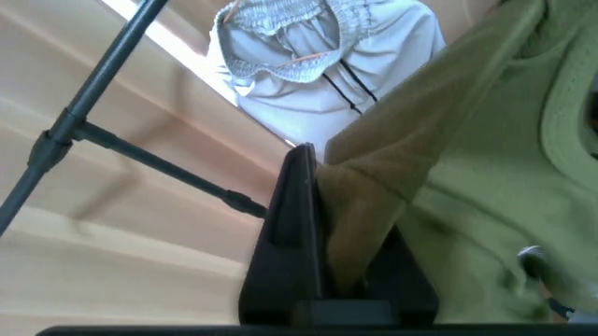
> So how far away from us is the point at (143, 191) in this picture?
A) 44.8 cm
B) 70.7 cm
B
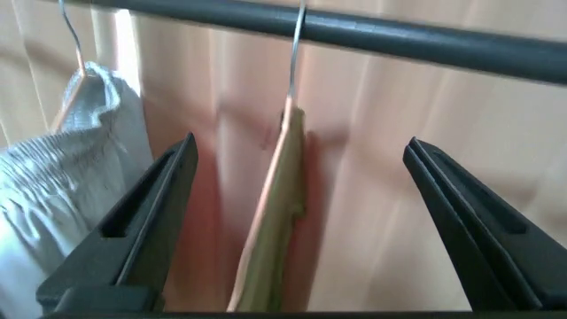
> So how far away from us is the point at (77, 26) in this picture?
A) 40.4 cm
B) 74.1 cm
A
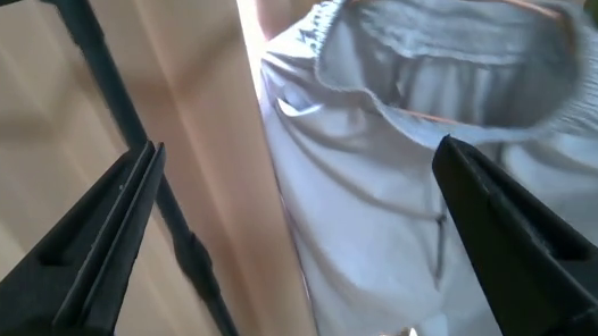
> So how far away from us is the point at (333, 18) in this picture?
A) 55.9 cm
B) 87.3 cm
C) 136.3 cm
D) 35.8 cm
D
